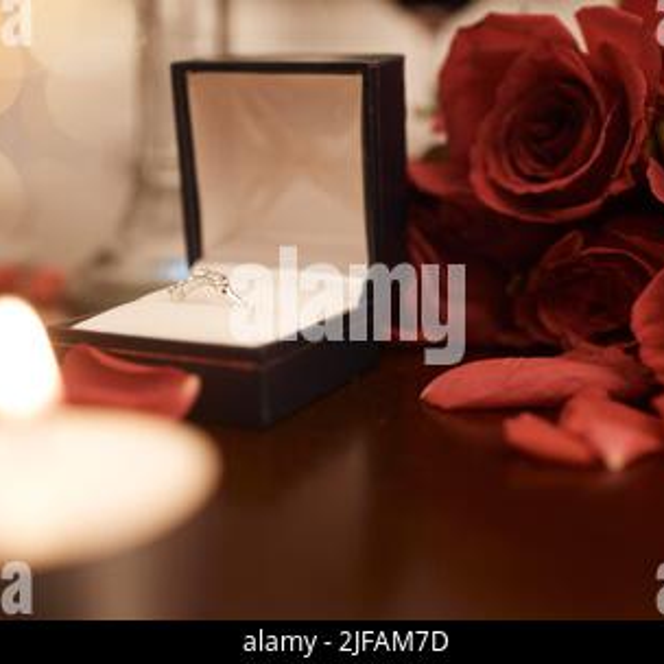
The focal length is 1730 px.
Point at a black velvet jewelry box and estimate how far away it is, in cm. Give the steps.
Location: (263, 204)
Endpoints: (206, 418), (337, 55)
Size in the image = √((337 − 206)² + (418 − 55)²) = 386 px
Actual size ≈ 9.5 cm
Distance = focal length × actual size ÷ size in the image = 1730 × 9.5 ÷ 386 = 42.6 cm
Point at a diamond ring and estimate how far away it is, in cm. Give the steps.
Location: (204, 287)
Endpoints: (167, 289), (243, 300)
Size in the image = √((243 − 167)² + (300 − 289)²) = 77 px
Actual size ≈ 1.8 cm
Distance = focal length × actual size ÷ size in the image = 1730 × 1.8 ÷ 77 = 40.4 cm
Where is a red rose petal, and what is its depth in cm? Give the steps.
Location: (536, 381)
Endpoints: (422, 392), (643, 372)
Size in the image = √((643 − 422)² + (392 − 372)²) = 222 px
Actual size ≈ 4.8 cm
Distance = focal length × actual size ÷ size in the image = 1730 × 4.8 ÷ 222 = 37.4 cm
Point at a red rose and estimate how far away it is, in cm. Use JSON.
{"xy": [595, 280], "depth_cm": 39.3}
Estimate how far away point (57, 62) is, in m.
0.651
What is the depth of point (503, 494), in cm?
33.1
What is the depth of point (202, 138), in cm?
43.1
